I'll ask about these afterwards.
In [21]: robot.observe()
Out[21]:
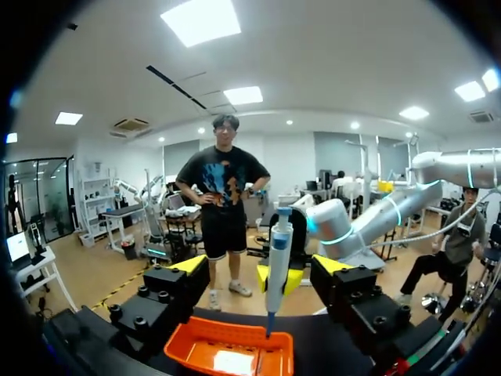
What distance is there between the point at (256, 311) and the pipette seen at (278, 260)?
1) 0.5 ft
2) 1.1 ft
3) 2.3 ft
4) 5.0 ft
4)
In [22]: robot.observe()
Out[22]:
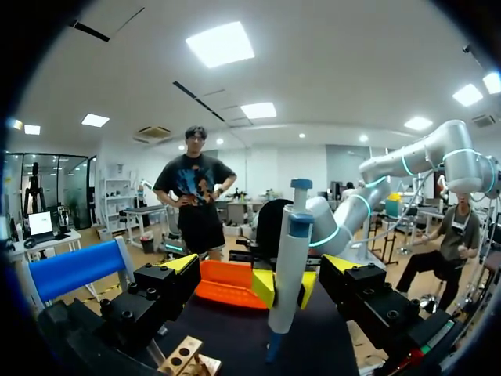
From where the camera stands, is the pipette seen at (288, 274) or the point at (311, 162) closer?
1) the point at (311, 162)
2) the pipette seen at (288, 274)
2)
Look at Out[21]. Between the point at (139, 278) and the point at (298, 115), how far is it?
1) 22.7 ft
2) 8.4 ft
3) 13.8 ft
3)
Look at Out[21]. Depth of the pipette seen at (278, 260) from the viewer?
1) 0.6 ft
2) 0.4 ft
1)
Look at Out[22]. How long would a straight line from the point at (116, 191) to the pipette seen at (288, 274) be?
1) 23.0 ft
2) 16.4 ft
2)
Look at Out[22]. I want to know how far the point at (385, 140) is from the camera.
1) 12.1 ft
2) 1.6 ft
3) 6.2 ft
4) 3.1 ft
1)
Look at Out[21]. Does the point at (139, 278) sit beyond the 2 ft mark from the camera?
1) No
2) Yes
2)
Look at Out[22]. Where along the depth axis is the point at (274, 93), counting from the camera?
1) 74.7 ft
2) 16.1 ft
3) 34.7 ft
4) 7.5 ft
4)
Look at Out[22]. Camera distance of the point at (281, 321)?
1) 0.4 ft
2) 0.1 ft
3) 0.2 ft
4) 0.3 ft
1)
